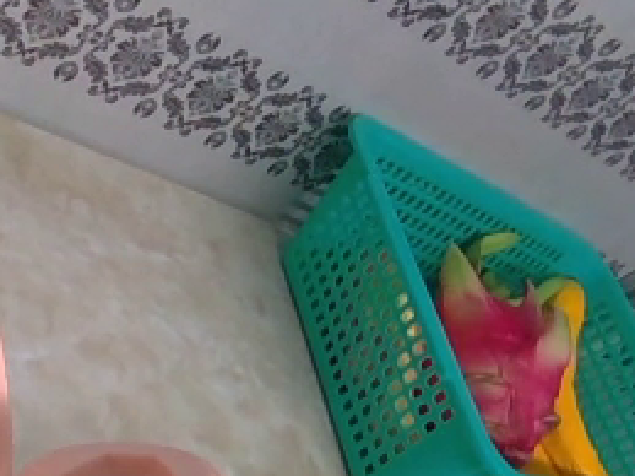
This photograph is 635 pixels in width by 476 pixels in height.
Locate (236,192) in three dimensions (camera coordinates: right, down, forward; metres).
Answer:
(-0.057, -0.031, 0.671)

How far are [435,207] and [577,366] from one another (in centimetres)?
20.7

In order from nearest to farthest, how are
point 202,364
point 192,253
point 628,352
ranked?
1. point 202,364
2. point 192,253
3. point 628,352

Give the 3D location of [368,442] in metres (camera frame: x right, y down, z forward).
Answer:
(0.029, 0.121, 0.583)

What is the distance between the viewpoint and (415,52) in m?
0.618

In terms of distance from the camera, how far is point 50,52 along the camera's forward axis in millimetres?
520

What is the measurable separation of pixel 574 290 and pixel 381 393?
0.294 metres

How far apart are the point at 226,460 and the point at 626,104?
15.61 inches

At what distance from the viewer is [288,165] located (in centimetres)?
66.7

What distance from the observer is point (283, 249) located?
0.693m

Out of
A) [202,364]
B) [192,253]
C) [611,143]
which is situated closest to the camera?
[202,364]

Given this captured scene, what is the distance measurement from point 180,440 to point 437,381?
146 mm

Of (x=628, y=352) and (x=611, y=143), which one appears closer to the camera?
(x=611, y=143)

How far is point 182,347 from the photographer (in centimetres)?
54.1

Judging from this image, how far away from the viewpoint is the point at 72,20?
1.669 ft

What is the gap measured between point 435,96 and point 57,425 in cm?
34.6

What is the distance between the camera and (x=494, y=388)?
2.068ft

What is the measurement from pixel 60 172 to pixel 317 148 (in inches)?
7.40

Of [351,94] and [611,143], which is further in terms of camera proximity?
[611,143]

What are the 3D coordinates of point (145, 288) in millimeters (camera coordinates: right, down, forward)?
(-98, 29, 547)

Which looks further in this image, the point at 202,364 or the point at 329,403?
the point at 329,403

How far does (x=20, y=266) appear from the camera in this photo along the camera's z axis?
476 millimetres

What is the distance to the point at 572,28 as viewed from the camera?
649 millimetres
